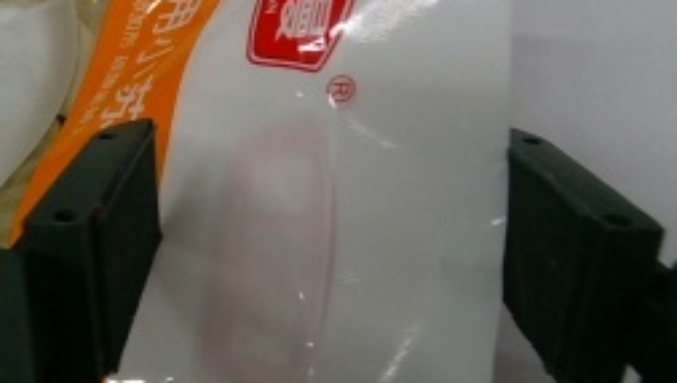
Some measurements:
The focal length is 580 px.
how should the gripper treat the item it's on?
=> Squeeze gently and lift slowly, since the thin plastic could crumple or tear.
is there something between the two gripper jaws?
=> yes, there is
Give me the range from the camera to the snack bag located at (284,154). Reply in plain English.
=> From the viewpoint of this photo, the snack bag located at (284,154) is 10.0 cm away.
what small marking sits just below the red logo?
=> a red circled R
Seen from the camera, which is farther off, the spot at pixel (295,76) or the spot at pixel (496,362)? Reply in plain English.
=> In terms of distance to the camera, between the spot at pixel (295,76) and the spot at pixel (496,362) the larger belongs to the spot at pixel (496,362).
